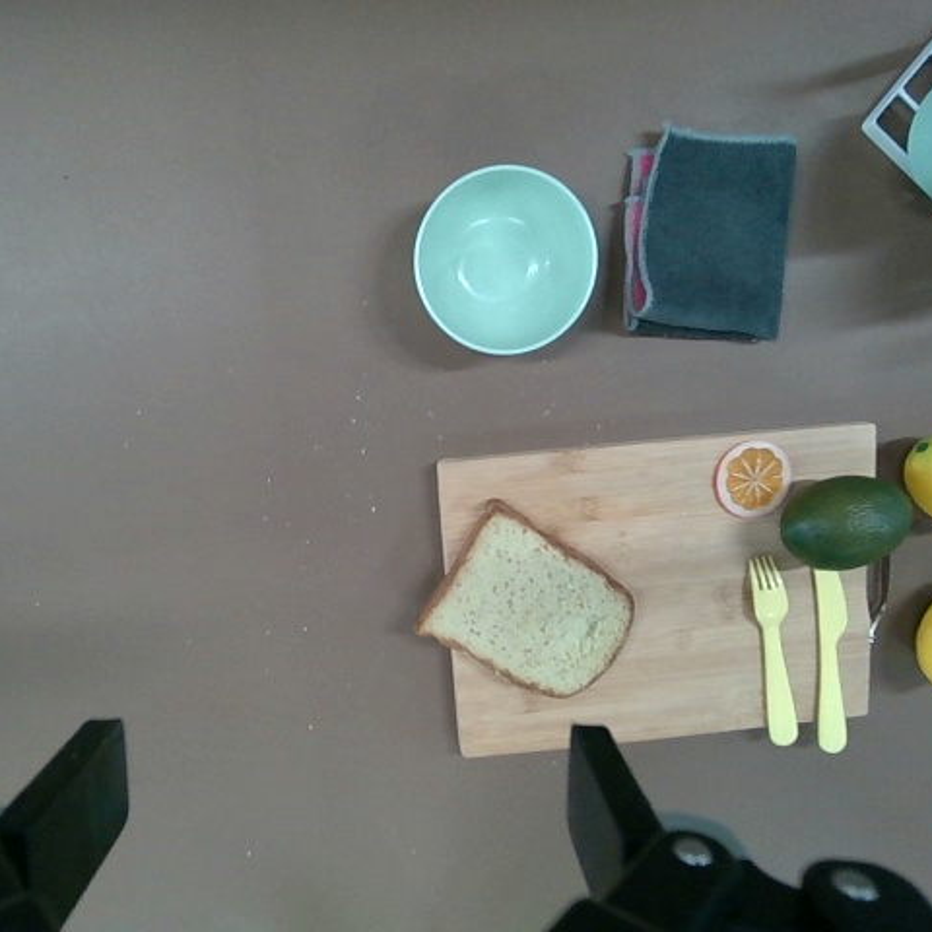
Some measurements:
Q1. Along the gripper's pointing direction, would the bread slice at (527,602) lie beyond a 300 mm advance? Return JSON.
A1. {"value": true}

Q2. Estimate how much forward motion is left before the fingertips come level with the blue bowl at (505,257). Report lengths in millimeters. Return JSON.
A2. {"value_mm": 381}

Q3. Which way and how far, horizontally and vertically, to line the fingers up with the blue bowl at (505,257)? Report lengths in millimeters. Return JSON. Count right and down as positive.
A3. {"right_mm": 85, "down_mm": -165}

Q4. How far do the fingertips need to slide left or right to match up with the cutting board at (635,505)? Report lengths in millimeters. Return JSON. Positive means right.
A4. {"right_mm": 187}

